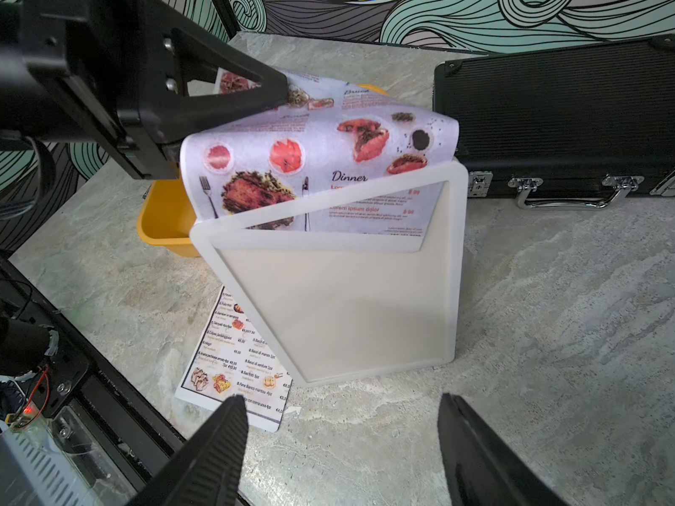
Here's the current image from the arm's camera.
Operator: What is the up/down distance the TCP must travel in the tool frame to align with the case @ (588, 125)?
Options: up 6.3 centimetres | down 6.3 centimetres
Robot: up 6.3 centimetres
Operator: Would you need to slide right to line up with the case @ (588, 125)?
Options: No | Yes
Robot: Yes
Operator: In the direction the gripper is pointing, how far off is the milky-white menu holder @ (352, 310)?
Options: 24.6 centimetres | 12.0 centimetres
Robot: 12.0 centimetres
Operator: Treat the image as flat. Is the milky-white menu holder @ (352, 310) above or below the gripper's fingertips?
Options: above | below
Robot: above
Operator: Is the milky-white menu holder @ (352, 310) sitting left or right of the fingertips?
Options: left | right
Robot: right
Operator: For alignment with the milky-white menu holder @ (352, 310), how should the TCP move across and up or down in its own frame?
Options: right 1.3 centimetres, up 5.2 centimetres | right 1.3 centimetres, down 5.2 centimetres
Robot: right 1.3 centimetres, down 5.2 centimetres
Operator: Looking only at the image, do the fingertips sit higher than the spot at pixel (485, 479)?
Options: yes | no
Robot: yes
